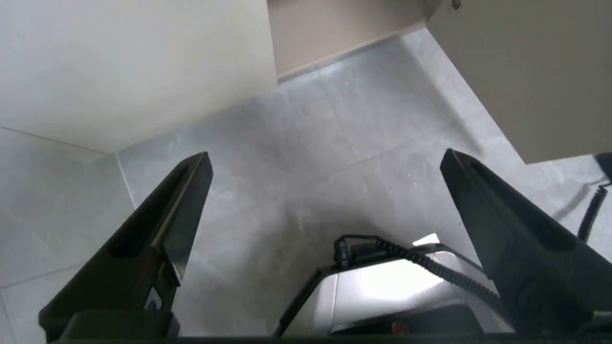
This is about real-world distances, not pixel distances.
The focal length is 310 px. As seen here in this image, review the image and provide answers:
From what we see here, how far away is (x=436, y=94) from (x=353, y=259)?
1.598ft

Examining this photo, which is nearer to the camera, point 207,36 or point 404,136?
point 207,36

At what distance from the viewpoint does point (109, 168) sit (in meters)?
0.661

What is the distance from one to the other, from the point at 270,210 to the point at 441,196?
0.426 metres

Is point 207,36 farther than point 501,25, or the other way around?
point 501,25

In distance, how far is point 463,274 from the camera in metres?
0.508

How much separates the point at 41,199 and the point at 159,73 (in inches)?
11.74

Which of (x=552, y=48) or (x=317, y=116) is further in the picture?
(x=317, y=116)

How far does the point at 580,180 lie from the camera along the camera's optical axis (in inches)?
32.53

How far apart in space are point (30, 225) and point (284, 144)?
482 millimetres

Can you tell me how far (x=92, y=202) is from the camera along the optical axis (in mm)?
590

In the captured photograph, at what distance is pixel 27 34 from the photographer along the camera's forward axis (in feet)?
0.918

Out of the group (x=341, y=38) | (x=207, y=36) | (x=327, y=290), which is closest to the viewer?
(x=207, y=36)

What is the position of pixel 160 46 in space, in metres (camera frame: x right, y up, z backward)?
(-0.175, 0.157, -0.373)

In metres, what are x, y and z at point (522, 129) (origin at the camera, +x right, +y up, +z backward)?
(0.437, 0.095, -0.624)

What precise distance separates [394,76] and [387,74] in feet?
0.060

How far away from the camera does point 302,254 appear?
0.741 m

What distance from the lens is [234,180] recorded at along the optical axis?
71.8 centimetres

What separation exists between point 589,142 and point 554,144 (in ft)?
0.207

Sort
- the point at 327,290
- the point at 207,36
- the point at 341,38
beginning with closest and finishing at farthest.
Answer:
the point at 207,36 → the point at 327,290 → the point at 341,38

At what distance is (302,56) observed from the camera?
643 millimetres

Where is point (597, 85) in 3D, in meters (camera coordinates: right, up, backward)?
(0.433, 0.135, -0.459)

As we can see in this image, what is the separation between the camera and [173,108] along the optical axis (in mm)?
554
